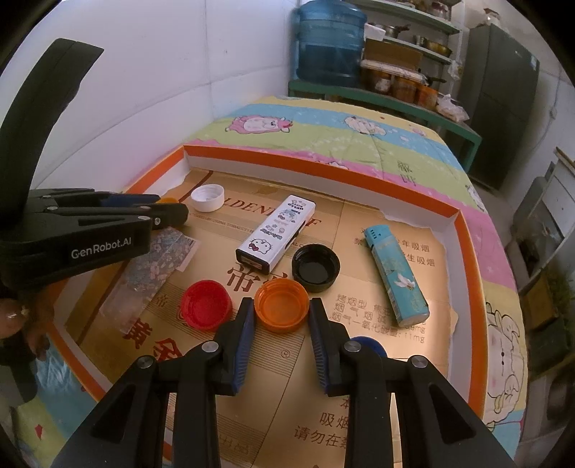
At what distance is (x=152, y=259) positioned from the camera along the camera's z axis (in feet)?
0.415

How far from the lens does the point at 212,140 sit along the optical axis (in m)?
0.296

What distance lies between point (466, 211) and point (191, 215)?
0.320 metres

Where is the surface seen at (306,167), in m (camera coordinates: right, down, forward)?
(0.021, -0.072, 0.194)

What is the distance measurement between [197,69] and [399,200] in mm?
392

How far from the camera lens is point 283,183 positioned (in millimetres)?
213

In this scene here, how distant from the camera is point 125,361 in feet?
0.333

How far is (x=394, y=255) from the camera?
0.143m

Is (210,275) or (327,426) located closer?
(327,426)

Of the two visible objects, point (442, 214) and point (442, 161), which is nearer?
point (442, 214)

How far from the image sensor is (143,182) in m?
0.179

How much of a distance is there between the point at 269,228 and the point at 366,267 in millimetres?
74

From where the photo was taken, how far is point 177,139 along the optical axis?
1.033ft

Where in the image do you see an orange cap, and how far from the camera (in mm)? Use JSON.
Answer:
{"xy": [281, 310], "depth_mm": 121}

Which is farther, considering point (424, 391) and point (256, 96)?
point (256, 96)

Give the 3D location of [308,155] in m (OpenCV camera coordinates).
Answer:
(0.031, -0.115, 0.264)

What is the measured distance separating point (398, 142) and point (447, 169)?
0.102m

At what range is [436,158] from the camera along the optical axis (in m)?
0.307
